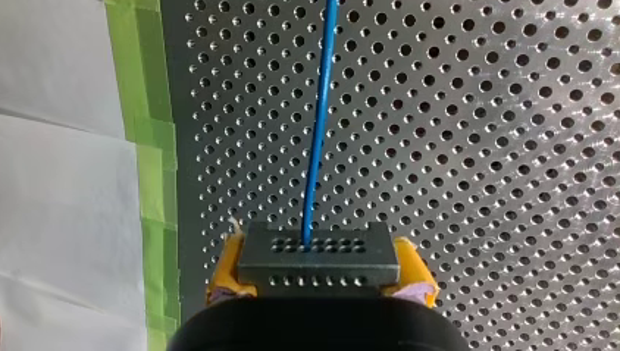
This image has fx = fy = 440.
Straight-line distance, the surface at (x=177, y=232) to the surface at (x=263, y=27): 22.5 centimetres.
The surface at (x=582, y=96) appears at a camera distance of 31.1 centimetres.
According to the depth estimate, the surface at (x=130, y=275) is 49.5 centimetres from the camera.
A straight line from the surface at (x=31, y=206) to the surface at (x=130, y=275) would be 13.6 centimetres long.
